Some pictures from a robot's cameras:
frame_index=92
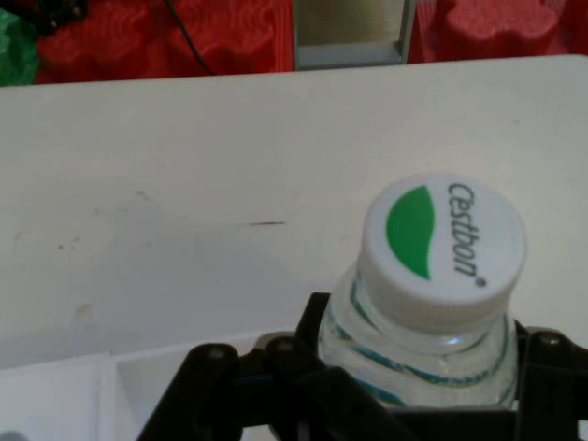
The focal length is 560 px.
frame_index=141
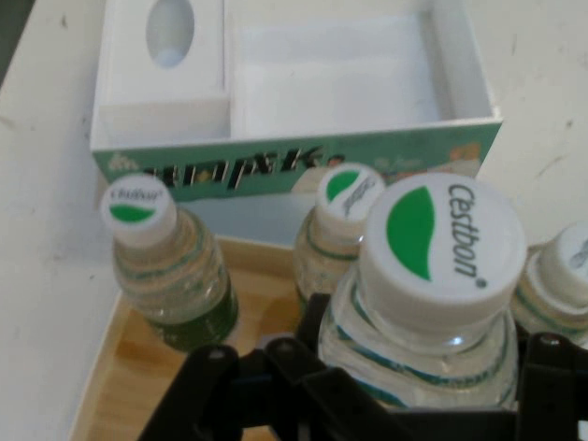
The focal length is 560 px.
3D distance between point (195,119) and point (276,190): 9 cm
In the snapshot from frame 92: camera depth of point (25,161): 47 cm
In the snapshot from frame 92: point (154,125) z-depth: 49 cm
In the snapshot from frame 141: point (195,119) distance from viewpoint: 45 cm
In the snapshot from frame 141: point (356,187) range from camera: 26 cm
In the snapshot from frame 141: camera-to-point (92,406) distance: 40 cm
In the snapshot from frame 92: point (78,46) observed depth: 64 cm
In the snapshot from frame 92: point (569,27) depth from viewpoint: 65 cm
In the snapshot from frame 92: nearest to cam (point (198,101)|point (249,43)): point (198,101)
